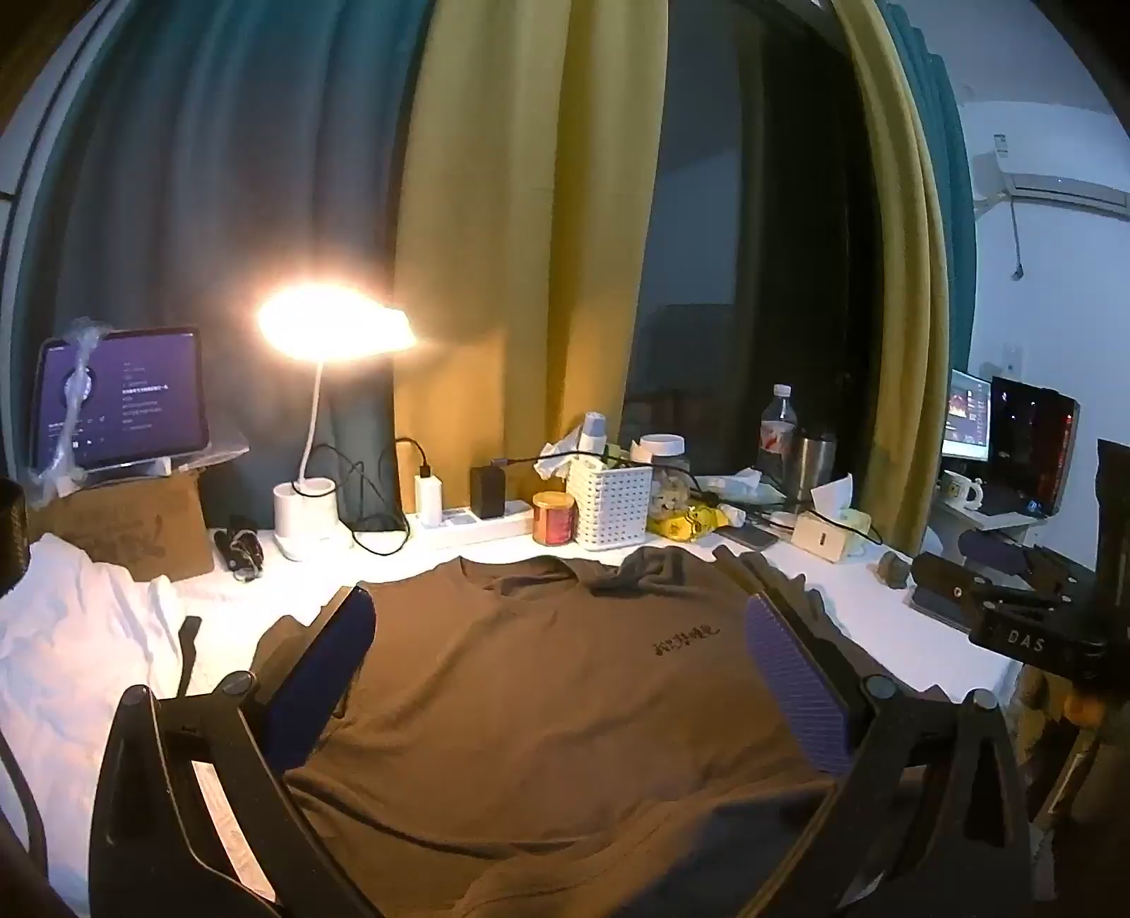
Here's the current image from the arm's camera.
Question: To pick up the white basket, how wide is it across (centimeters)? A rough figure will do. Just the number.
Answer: 10

